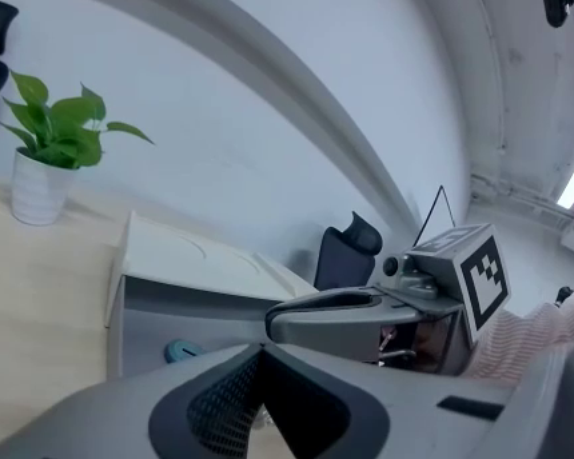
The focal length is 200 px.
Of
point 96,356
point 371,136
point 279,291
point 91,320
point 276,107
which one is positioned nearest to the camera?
point 96,356

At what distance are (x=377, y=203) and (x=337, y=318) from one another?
4.952 feet

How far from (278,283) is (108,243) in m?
0.299

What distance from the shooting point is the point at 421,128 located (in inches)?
51.28

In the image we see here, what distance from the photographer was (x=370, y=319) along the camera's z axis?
12.1cm

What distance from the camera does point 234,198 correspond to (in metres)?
0.850

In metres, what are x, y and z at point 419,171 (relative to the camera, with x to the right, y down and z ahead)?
(1.053, -0.463, 1.452)

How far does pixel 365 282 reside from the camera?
122.7cm

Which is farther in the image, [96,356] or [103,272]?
[103,272]

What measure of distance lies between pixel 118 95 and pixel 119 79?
0.189 feet

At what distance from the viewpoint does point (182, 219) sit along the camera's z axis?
2.251 feet

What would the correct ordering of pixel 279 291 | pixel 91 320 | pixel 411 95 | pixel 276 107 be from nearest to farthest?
pixel 91 320
pixel 279 291
pixel 276 107
pixel 411 95

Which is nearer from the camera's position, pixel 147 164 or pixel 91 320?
pixel 91 320

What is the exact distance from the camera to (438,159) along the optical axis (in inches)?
64.76

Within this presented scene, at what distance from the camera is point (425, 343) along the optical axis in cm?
12.1

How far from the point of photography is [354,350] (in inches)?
4.81

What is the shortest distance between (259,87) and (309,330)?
2.968 feet

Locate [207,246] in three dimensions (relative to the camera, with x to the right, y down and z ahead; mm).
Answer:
(-129, 27, 309)

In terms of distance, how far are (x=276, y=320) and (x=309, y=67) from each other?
88.2cm

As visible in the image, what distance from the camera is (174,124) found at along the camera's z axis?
61.5 cm

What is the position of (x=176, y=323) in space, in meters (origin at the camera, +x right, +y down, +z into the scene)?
(-0.128, 0.111, 0.200)

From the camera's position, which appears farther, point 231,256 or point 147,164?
point 147,164

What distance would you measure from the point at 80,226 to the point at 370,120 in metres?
1.198
